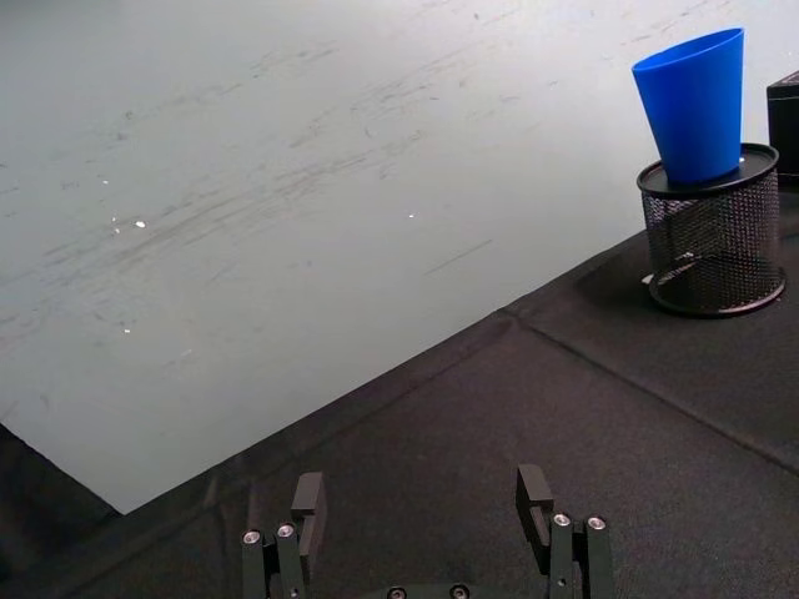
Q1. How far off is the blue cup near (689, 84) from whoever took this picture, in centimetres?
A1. Depth: 29.5 cm.

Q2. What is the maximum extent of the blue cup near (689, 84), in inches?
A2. Somewhere around 3.7 in.

